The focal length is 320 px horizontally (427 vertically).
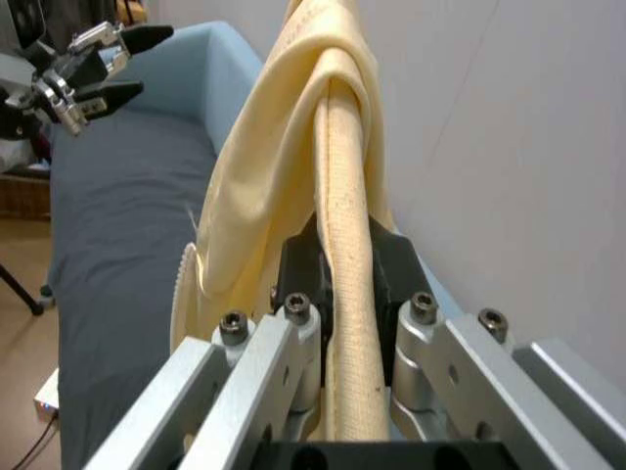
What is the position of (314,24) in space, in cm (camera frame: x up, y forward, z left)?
(7.2, 14.5, -0.2)

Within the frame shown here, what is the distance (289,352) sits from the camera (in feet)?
0.251

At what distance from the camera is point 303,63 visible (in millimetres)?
143

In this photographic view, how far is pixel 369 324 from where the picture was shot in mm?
99

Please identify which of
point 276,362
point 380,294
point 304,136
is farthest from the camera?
point 304,136

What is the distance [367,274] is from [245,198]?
7.9 cm

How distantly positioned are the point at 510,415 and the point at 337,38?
121mm

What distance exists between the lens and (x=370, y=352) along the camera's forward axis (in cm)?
9.6

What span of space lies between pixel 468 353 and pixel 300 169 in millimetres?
95

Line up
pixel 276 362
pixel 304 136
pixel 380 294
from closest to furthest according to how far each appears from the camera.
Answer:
pixel 276 362 → pixel 380 294 → pixel 304 136

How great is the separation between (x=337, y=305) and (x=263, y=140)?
81 mm

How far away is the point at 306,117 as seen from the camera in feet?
0.446

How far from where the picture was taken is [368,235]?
0.113 m

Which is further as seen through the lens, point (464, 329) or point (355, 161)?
point (355, 161)

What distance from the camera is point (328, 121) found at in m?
0.129

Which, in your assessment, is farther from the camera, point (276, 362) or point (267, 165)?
point (267, 165)

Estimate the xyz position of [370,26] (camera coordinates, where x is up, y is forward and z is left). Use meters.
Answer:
(0.396, 0.806, -0.154)

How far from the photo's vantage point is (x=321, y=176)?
12.1 centimetres

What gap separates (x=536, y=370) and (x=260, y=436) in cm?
6.3

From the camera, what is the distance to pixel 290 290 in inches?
3.83

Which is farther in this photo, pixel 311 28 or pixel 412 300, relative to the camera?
pixel 311 28

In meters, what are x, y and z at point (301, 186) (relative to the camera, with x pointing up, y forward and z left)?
(0.017, 0.148, 0.004)
